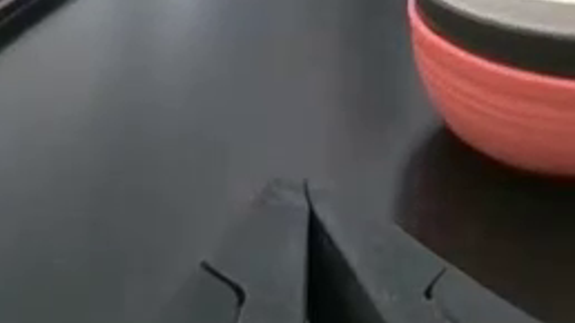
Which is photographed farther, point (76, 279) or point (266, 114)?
point (266, 114)

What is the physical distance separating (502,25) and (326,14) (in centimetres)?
24.4

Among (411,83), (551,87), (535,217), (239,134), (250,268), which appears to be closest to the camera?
(250,268)

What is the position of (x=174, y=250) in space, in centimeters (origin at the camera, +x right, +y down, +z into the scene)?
(-5.1, 3.9, 32.7)

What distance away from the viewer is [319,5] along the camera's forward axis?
0.540m

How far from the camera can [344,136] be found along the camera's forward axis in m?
0.398

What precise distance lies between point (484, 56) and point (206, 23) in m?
0.255

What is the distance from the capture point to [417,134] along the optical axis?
0.401m

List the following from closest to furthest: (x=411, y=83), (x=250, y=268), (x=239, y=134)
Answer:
(x=250, y=268)
(x=239, y=134)
(x=411, y=83)

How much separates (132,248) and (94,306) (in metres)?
0.035

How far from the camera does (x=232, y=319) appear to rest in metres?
0.065

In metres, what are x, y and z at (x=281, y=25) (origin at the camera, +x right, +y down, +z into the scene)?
(-0.005, -0.098, 0.511)

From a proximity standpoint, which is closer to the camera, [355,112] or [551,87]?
[551,87]

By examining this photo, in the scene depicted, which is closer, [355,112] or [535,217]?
[535,217]

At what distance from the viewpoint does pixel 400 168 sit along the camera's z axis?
376mm

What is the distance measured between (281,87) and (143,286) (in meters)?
0.174

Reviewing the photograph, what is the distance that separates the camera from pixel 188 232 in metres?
0.335

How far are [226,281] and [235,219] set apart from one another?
10.75 inches

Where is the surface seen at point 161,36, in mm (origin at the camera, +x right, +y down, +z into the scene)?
(-89, -88, 498)

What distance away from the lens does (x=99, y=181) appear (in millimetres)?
365

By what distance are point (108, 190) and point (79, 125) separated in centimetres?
6.5

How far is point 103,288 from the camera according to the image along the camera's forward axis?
30.7 centimetres

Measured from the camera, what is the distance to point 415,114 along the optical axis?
41.8cm
